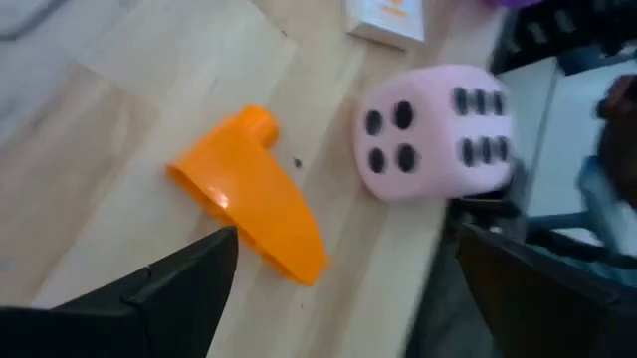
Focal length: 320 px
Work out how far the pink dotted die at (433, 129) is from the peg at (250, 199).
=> About 4.1 inches
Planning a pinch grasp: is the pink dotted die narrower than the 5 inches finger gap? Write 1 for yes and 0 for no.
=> 1
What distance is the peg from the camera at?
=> About 6.2 inches
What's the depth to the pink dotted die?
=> About 7.0 inches
